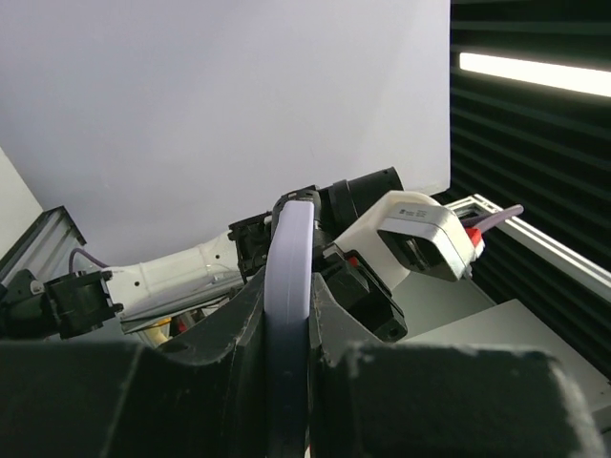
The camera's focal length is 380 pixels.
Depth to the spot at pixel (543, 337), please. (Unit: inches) 102.5 in
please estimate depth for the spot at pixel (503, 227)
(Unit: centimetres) 85.3 cm
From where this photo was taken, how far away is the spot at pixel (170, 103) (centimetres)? 73.2 cm
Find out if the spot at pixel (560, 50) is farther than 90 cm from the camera Yes
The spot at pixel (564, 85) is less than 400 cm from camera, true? Yes
